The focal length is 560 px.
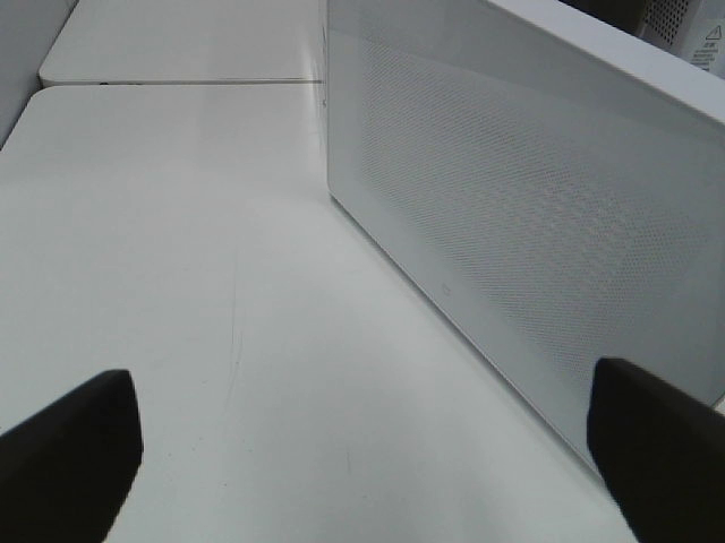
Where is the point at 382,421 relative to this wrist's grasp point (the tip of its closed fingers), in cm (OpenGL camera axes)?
(1.6, -9.4, -28.4)

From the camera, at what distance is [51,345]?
445 mm

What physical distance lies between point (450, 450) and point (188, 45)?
68.1 cm

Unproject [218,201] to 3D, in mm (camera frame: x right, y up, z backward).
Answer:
(-145, 46, -570)

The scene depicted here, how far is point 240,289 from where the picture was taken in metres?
0.490

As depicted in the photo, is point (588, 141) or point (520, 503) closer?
point (588, 141)

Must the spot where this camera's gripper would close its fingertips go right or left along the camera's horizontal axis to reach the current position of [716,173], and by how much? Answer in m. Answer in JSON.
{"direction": "right", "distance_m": 0.144}

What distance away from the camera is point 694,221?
244 mm

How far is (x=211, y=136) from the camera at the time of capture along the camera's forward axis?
2.134 ft

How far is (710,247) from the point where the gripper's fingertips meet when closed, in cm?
19.6

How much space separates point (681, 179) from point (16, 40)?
2.559ft

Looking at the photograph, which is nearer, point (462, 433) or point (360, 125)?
point (462, 433)

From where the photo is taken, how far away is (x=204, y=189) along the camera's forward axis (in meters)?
0.584

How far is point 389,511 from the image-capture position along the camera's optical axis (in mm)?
361

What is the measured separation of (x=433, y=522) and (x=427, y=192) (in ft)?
0.730

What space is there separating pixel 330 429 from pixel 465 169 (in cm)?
20.5

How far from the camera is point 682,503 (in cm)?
9.1

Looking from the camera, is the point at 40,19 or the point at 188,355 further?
the point at 40,19

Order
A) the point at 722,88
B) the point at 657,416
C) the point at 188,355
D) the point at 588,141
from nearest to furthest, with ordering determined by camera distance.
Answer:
1. the point at 657,416
2. the point at 722,88
3. the point at 588,141
4. the point at 188,355

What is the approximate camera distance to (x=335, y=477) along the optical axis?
1.233 feet

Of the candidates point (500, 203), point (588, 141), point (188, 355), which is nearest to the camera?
point (588, 141)

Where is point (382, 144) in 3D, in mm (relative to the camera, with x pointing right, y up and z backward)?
(18, 83, -452)

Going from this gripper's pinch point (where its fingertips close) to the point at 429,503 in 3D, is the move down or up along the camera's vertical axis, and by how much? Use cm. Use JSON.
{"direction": "down", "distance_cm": 13.5}

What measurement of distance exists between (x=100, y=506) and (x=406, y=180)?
0.358 m

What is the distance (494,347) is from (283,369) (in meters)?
0.162

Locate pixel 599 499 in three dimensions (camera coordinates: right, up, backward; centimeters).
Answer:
(15.7, -16.5, -36.9)

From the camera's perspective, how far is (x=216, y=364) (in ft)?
1.430
